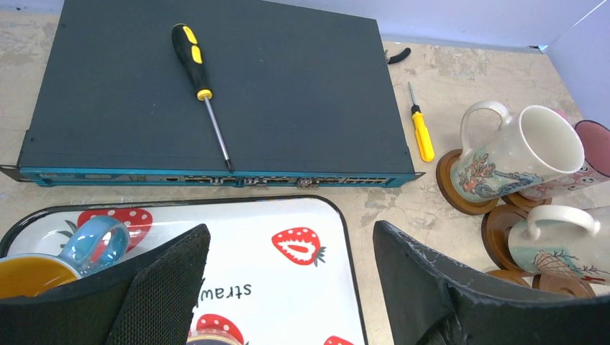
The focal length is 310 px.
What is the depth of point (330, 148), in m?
0.397
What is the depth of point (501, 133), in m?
0.382
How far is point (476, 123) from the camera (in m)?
0.555
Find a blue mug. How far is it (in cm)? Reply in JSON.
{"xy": [93, 244], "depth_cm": 23.5}
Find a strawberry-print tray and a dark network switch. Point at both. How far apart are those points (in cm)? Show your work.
Strawberry-print tray: pixel (337, 238), depth ≈ 38.9 cm
Dark network switch: pixel (302, 87), depth ≈ 42.3 cm
Difference in the image plane ≈ 20.5 cm
Depth difference = 42.3 − 38.9 = 3.4 cm
Straight-line distance = √(difference in the image plane² + depth difference²) = √(20.5² + 3.4²) = 20.8 cm
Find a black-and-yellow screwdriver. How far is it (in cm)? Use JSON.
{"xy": [194, 68], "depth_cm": 36.8}
